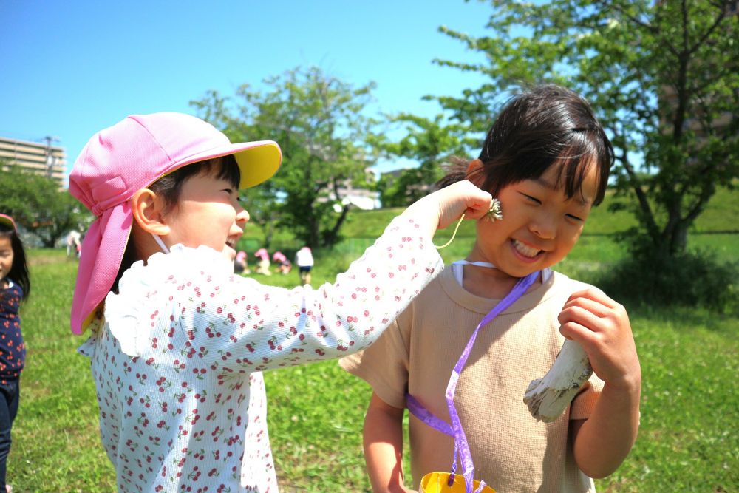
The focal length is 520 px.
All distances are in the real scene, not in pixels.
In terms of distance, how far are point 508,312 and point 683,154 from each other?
9.00m

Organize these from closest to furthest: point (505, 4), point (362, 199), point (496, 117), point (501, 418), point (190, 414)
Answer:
point (190, 414)
point (501, 418)
point (496, 117)
point (505, 4)
point (362, 199)

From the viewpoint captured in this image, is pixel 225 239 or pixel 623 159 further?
pixel 623 159

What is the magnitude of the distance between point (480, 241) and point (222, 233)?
693 mm

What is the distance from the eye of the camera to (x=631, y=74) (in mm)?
9344

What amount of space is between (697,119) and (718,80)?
0.71 meters

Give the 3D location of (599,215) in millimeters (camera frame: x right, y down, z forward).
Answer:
(12761, -1721, 28844)

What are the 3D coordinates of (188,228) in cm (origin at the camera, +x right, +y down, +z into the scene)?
(-43, -4, 125)

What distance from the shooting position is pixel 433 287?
1.52 meters

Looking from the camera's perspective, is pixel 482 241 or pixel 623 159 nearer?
pixel 482 241

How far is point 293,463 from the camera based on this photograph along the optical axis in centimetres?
357

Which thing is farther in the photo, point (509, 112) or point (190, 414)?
point (509, 112)

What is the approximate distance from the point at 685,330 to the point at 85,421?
7.69m

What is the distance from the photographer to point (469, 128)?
1291 centimetres

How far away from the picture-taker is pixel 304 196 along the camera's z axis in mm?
22188

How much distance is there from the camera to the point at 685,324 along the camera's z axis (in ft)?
25.9

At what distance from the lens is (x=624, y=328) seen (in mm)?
1051

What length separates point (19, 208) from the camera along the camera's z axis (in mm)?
32156

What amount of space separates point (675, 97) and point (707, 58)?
839 mm

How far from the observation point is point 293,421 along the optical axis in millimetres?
4285

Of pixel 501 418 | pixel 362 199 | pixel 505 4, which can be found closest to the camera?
pixel 501 418

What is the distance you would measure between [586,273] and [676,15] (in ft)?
17.1

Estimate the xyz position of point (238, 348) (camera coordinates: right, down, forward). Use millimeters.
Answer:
(-254, 198, 1008)
